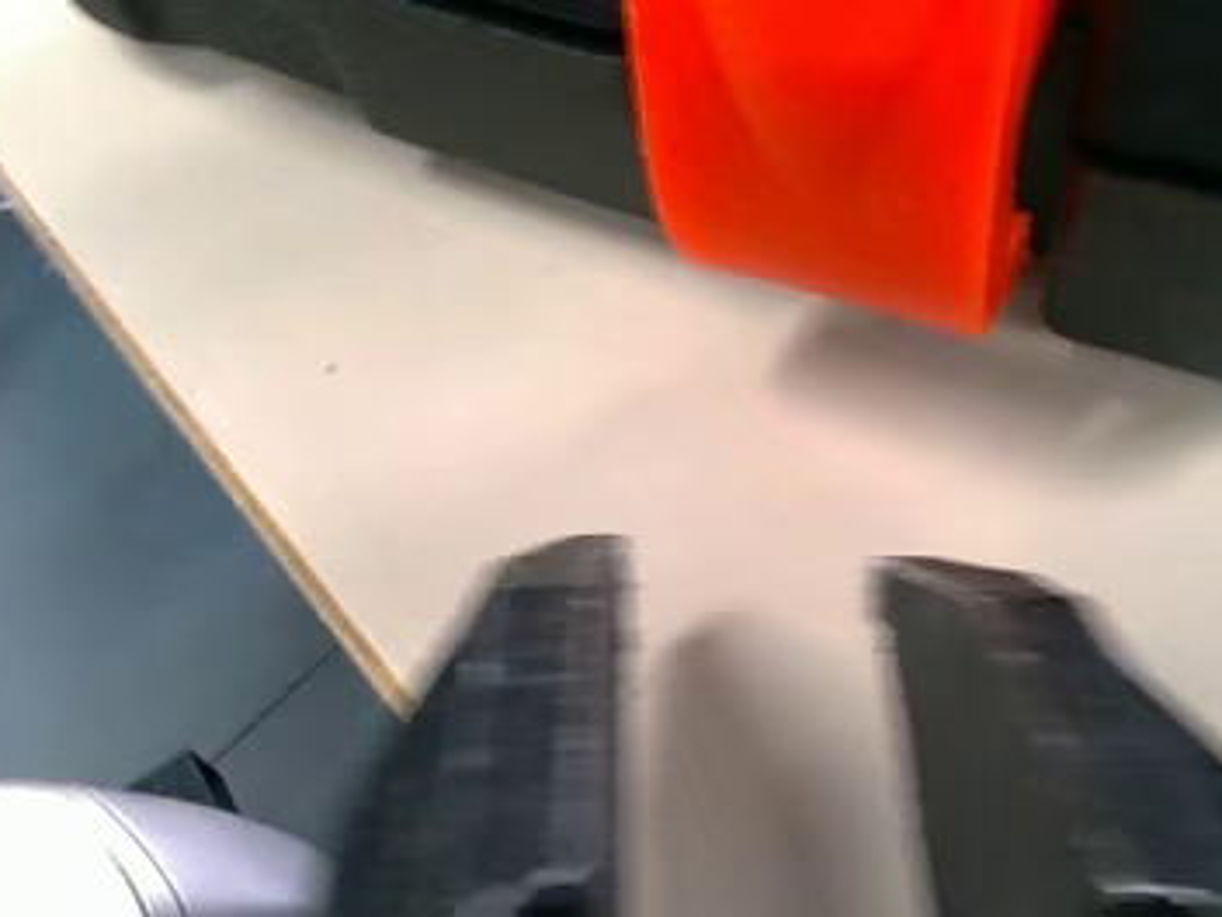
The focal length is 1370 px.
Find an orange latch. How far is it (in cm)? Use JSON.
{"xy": [834, 60], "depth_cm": 9.6}
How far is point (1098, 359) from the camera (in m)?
0.128
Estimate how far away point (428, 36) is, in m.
0.139
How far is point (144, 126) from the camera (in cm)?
18.3
